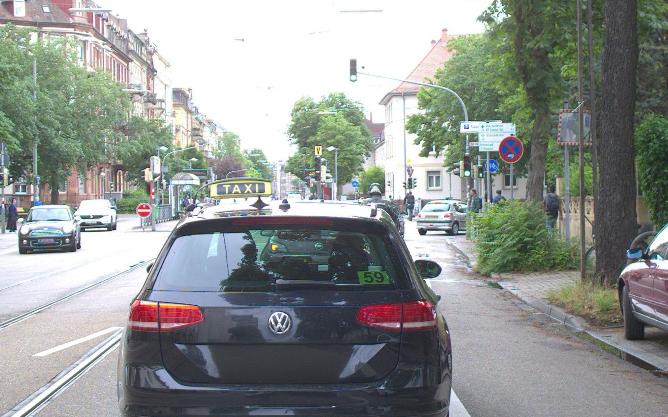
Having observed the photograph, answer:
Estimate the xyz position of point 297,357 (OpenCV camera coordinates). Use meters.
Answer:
(-0.17, 0.70, 6.44)

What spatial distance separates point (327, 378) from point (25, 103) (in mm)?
72431

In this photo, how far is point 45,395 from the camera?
1028 cm

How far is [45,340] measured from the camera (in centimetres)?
1403

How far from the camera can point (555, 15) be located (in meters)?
26.2

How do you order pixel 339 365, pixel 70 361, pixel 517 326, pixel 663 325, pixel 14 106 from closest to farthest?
pixel 339 365
pixel 70 361
pixel 663 325
pixel 517 326
pixel 14 106

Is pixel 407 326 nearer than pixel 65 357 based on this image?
Yes

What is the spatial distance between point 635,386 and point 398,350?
5546 mm

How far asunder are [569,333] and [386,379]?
10014 millimetres

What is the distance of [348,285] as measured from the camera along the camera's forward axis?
645 centimetres

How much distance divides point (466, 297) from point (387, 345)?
14.9 metres

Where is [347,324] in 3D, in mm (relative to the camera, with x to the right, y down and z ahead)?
(63, 545, 6432)

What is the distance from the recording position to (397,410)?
6.41 meters

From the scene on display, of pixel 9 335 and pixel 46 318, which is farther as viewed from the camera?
pixel 46 318

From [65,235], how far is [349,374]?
35.1 meters

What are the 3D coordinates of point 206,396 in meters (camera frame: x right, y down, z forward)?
(-0.60, 0.88, 6.40)

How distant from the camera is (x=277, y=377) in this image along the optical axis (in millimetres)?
6485

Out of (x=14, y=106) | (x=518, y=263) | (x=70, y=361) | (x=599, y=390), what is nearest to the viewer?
(x=599, y=390)

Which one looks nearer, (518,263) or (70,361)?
(70,361)

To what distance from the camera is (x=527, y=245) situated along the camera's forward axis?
27742mm

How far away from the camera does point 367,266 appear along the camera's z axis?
6.53 metres

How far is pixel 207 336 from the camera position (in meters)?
6.42

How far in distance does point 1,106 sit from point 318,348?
212 feet
